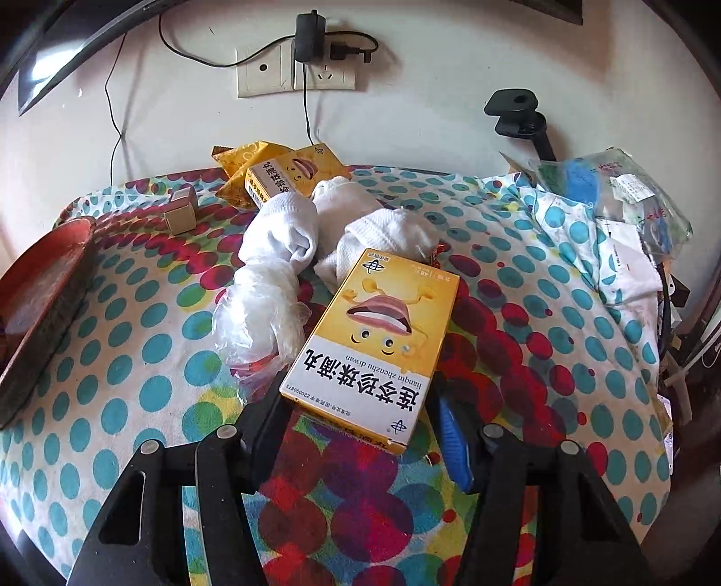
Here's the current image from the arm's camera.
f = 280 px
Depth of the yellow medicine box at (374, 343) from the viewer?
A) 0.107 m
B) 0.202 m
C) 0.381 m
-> A
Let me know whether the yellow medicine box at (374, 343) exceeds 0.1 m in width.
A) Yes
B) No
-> B
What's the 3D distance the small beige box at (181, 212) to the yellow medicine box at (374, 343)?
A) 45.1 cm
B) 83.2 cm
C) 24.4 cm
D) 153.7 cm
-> C
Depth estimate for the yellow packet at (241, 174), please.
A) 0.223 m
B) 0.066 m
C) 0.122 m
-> A
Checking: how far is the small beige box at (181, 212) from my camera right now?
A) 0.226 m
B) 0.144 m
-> A
